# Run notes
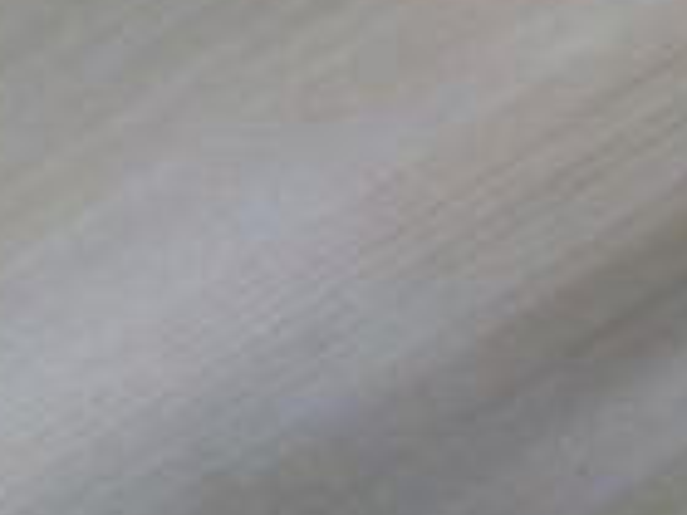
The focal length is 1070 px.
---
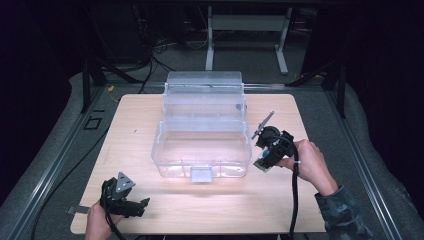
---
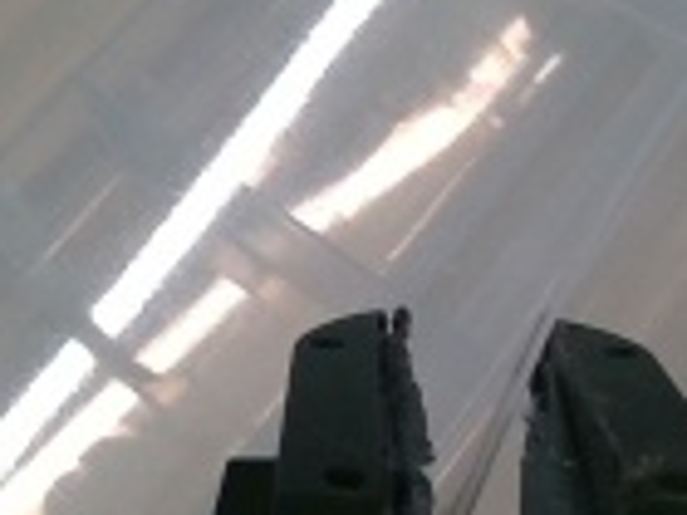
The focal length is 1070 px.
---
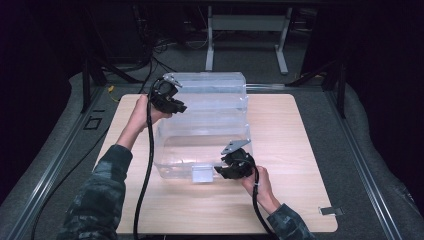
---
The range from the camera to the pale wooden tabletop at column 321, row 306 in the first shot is 16.0 cm.
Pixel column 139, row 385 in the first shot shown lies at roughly 15.9 cm from the camera.
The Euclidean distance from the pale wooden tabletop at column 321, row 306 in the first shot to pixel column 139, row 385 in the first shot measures 2.9 cm.
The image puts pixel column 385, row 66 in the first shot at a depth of 17.6 cm.
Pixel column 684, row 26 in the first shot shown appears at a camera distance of 17.0 cm.
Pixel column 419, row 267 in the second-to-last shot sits 33.3 cm from the camera.
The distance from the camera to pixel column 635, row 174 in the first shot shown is 16.1 cm.
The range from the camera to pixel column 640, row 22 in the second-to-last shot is 36.5 cm.
